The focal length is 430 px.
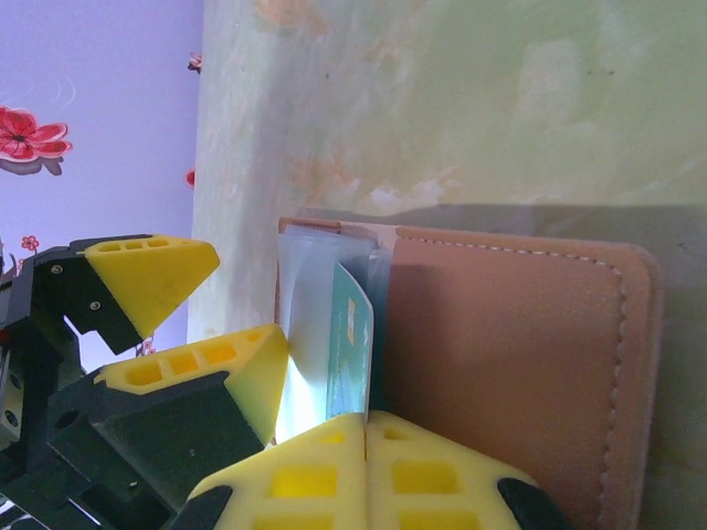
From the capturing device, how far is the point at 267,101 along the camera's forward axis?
0.254 metres

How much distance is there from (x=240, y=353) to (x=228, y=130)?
0.919 feet

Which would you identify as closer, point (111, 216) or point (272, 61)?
point (272, 61)

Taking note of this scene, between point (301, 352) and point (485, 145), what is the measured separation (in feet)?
0.344

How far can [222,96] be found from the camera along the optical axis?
403mm

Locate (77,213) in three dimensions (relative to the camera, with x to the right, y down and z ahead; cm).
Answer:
(-39.7, -7.4, 60.7)

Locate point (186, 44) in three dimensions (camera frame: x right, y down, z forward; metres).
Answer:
(-0.261, -0.338, 0.652)

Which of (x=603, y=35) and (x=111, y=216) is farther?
(x=111, y=216)

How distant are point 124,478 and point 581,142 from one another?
14.9 cm

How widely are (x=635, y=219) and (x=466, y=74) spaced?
52mm

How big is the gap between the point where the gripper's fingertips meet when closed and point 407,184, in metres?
0.064

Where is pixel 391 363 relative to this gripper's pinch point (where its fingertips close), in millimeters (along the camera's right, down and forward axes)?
(7, -13, 9)

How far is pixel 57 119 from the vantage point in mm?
588

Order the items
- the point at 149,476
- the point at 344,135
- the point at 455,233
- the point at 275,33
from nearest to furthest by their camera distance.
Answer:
1. the point at 455,233
2. the point at 149,476
3. the point at 344,135
4. the point at 275,33

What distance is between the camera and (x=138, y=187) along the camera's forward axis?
0.640 metres

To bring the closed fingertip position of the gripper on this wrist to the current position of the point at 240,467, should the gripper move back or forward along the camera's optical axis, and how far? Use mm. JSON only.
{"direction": "back", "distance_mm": 23}

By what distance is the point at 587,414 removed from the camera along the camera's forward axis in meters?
0.060

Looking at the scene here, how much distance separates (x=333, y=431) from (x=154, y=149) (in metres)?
0.672

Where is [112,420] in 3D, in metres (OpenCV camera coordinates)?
(-0.066, 0.042, 0.115)

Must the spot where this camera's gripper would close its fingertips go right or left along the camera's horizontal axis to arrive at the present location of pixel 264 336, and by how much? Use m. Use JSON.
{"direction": "left", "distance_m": 0.035}

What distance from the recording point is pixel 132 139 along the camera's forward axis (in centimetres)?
63.0

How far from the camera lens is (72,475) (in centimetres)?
13.2

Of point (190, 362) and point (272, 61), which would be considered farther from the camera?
point (272, 61)

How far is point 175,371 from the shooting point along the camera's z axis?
136 mm

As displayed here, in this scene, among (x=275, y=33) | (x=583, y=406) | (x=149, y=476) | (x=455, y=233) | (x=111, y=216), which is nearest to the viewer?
(x=583, y=406)

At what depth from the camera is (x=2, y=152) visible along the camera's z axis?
1.849 ft

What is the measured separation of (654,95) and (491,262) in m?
0.034
